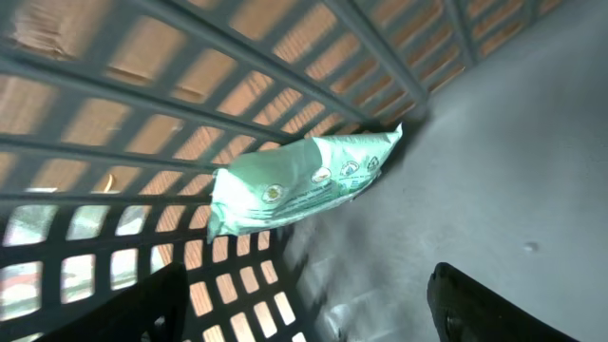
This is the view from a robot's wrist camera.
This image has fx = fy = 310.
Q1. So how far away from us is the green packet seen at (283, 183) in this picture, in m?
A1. 0.170m

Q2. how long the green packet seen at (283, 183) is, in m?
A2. 0.114m

